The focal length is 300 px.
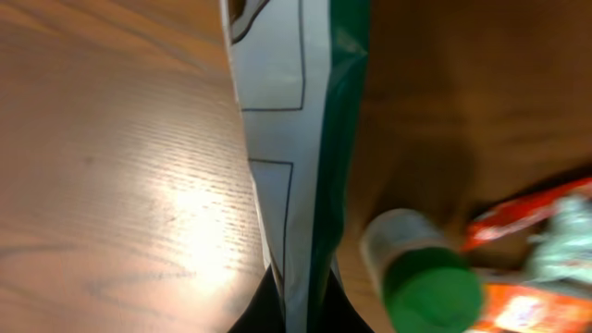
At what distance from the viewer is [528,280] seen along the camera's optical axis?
0.860 ft

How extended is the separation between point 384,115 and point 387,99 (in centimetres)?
1.2

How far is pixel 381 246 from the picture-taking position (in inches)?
8.91

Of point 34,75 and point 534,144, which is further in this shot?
point 534,144

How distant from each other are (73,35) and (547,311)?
0.454 m

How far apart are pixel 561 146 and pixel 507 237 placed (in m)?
0.090

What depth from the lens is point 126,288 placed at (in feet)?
0.943

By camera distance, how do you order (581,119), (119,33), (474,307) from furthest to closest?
(581,119) > (119,33) > (474,307)

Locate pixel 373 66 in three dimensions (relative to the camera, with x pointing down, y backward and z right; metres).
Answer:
(-0.075, -0.227, 0.061)

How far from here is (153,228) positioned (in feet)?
0.877

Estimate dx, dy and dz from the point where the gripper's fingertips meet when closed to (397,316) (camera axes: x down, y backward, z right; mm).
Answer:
(58, -87, 64)

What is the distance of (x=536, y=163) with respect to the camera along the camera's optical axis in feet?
0.832

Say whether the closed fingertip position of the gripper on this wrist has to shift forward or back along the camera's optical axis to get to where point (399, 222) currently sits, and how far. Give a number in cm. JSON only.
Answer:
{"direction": "forward", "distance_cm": 14.4}

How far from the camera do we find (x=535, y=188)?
0.261 metres

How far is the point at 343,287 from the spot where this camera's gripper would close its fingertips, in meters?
0.219

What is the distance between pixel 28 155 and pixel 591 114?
1.511ft

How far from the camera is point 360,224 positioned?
269mm

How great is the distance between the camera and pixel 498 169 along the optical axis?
0.255 m

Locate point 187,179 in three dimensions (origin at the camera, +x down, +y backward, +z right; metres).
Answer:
(0.012, -0.253, -0.089)

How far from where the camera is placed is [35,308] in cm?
29.3

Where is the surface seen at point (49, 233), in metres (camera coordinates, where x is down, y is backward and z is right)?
(0.061, -0.267, -0.219)

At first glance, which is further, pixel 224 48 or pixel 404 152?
pixel 404 152

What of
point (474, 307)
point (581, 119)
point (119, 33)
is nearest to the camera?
point (474, 307)

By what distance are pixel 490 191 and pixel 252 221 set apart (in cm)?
21.1

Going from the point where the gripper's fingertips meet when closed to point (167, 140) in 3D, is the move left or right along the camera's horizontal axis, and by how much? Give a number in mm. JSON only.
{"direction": "left", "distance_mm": 101}

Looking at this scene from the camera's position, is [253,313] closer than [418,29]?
Yes

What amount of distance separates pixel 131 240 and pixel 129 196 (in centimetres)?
4.4
